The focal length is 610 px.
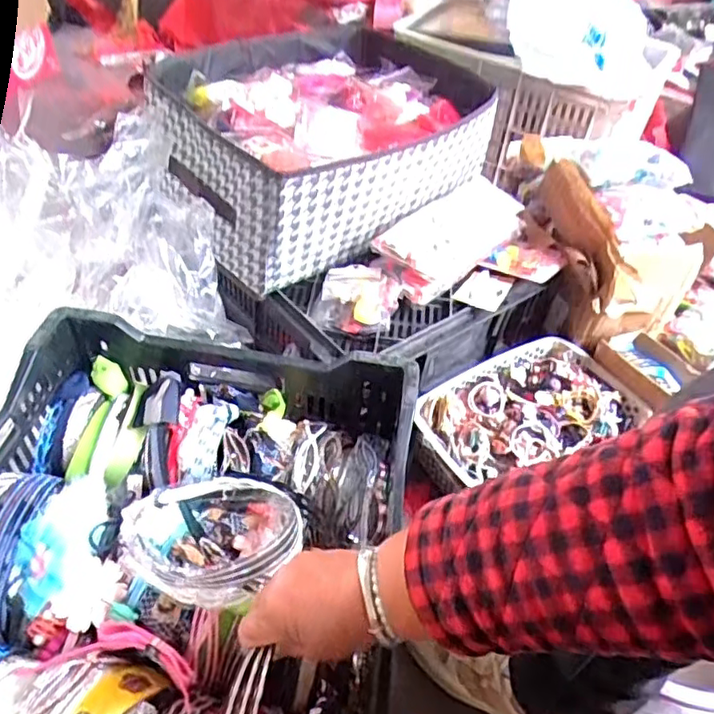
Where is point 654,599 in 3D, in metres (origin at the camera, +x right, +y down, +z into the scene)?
(0.139, 0.113, 0.284)

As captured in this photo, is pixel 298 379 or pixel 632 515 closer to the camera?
pixel 632 515

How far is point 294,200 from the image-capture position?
0.69 m

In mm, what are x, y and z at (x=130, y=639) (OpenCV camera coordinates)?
(-181, 226, 486)

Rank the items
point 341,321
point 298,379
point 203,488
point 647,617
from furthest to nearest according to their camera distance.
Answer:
point 341,321
point 298,379
point 203,488
point 647,617

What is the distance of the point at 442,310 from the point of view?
2.635 feet

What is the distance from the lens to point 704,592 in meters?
0.27

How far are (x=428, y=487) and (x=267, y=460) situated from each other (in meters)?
0.25

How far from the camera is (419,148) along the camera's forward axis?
0.74 metres

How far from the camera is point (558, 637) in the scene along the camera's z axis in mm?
320

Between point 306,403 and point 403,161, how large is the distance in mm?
321

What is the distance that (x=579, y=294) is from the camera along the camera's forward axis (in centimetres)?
83.7

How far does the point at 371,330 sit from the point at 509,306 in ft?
0.71

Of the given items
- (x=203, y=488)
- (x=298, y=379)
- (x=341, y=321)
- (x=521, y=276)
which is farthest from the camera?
(x=521, y=276)

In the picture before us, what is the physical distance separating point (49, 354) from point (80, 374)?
1.76 inches

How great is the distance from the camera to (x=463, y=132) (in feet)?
2.64

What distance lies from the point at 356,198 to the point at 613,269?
1.150ft

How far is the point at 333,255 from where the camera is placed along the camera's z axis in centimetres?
80.3

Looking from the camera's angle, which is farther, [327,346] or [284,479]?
[327,346]

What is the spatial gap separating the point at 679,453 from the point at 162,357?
21.50 inches

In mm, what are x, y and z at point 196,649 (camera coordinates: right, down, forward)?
(-134, 244, 507)

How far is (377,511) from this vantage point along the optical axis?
0.62 metres

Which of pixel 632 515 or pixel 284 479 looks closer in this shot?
pixel 632 515
